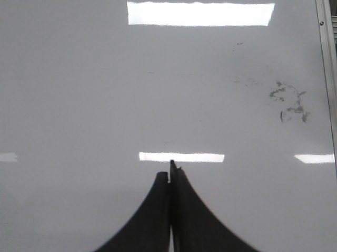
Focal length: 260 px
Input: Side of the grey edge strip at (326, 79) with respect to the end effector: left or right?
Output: right
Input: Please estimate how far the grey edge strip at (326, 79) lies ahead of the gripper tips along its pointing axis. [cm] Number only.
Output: 26.8
